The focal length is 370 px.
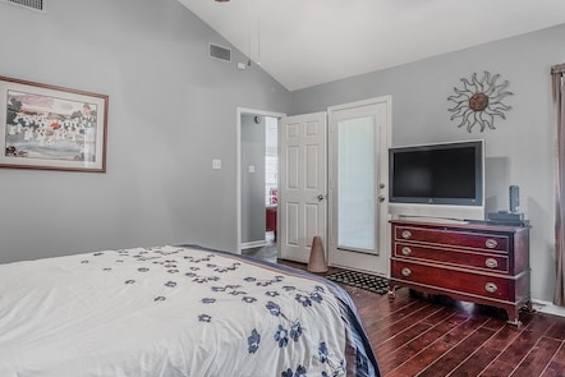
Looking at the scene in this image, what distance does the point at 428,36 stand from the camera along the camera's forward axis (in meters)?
3.69

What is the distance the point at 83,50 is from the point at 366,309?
3.52 metres

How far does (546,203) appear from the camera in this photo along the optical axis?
10.5 ft

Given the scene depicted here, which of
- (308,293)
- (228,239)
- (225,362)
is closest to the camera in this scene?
(225,362)

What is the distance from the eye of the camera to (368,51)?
4.14 meters

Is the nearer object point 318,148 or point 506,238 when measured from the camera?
point 506,238

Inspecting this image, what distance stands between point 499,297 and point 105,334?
2.98 meters

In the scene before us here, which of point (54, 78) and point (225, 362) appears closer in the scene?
point (225, 362)

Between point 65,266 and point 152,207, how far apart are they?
1.92m

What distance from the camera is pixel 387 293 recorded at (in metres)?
3.71

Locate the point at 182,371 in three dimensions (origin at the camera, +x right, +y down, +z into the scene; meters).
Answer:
(-0.29, 0.53, 1.06)

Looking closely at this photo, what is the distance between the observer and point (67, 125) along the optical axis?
11.0 feet

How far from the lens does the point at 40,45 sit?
321cm

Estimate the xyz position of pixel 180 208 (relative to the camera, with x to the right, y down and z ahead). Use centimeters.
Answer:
(-114, 23, 413)

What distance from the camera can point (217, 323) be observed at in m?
1.22

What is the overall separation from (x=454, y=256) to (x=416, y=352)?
1.11m

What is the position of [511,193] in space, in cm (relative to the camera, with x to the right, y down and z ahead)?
(198, 5, 318)

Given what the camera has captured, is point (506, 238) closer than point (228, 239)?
Yes

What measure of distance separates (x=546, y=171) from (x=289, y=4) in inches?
114

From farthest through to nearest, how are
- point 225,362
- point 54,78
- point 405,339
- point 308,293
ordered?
point 54,78, point 405,339, point 308,293, point 225,362

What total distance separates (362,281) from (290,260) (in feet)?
4.53

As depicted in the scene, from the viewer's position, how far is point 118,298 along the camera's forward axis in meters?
1.46

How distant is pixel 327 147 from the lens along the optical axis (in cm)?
483
